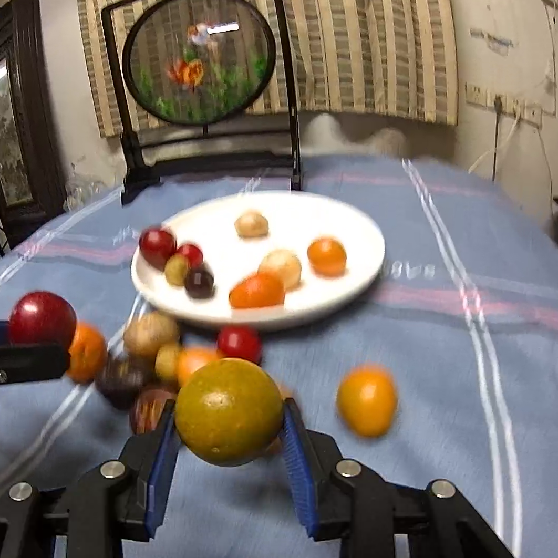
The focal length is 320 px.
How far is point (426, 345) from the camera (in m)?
0.216
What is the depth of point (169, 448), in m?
0.094
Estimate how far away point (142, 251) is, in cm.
32.2
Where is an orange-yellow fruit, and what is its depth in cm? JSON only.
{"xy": [366, 399], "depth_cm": 16.5}
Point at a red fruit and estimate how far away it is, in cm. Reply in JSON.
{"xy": [42, 316], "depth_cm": 13.6}
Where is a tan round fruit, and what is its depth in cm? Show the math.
Location: (229, 411)
Endpoints: (194, 453), (264, 372)
Apparent span = √((264 − 194)² + (453 − 372)²) = 107 px
Real span ≈ 3.5 cm
Distance = focal length × real span / apparent span = 320 × 3.5 / 107 = 10.5 cm
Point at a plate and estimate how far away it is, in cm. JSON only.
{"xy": [299, 216], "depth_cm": 38.4}
